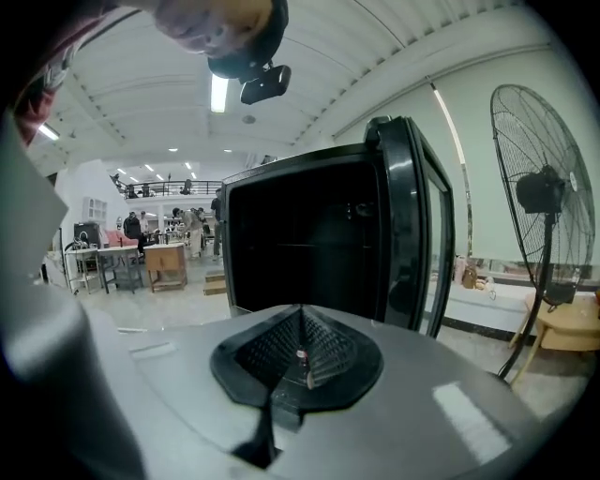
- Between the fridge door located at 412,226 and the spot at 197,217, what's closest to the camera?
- The fridge door located at 412,226.
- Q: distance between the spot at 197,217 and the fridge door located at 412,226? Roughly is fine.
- About 4.2 m.
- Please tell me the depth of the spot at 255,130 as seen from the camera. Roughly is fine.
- About 2.3 m.
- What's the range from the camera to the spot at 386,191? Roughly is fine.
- About 0.2 m.
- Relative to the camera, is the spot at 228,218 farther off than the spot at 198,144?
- No.
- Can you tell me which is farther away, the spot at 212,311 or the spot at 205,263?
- The spot at 205,263.
